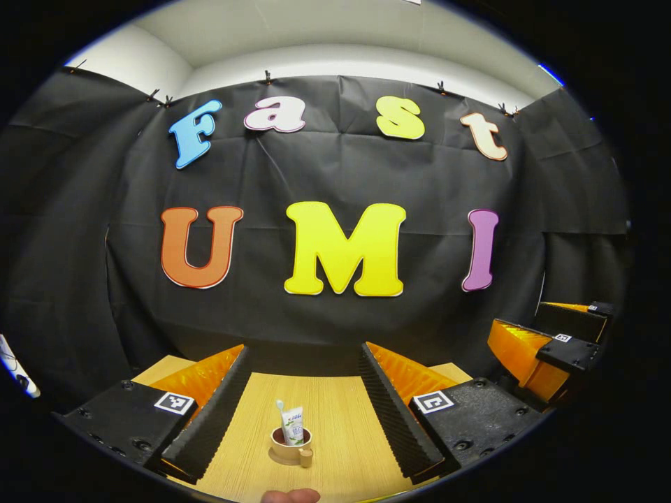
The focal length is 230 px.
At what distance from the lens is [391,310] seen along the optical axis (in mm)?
629

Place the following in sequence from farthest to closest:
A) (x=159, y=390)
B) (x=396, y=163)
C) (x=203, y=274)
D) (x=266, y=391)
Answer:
(x=396, y=163)
(x=203, y=274)
(x=266, y=391)
(x=159, y=390)

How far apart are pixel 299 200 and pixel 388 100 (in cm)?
60.6

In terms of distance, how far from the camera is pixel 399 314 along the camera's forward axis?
631mm

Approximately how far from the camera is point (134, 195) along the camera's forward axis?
0.523m

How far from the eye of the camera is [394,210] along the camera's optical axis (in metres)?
0.633

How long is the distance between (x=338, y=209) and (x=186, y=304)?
0.566m

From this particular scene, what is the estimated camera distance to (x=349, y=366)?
0.612 meters

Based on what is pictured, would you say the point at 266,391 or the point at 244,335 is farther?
the point at 244,335

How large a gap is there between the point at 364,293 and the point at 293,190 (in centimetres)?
38.8

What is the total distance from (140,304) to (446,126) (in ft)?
4.505

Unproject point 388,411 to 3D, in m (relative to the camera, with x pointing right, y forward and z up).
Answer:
(0.027, 0.075, -0.081)

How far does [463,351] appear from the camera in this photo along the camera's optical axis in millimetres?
640

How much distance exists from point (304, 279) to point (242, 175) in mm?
402

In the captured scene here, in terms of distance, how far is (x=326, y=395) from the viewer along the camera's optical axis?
509 mm

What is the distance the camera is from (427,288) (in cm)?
64.2

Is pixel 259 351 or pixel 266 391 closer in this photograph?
pixel 266 391

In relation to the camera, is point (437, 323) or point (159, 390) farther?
point (437, 323)

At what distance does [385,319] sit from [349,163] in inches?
21.19

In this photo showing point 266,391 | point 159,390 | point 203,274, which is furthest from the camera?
point 203,274

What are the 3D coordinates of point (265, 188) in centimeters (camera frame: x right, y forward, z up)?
(-19.8, 60.5, 21.1)

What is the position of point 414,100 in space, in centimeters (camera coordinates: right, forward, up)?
(35.4, 68.7, 70.8)

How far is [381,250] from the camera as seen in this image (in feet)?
2.050
